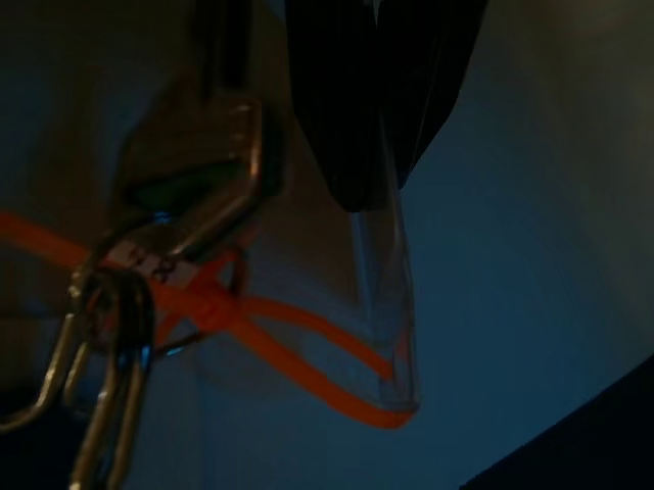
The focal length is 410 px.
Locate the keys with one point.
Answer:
[132,296]

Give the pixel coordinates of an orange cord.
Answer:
[295,370]

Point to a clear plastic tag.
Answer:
[388, 296]

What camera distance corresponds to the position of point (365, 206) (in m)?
0.088

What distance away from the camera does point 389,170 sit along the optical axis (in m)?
0.080
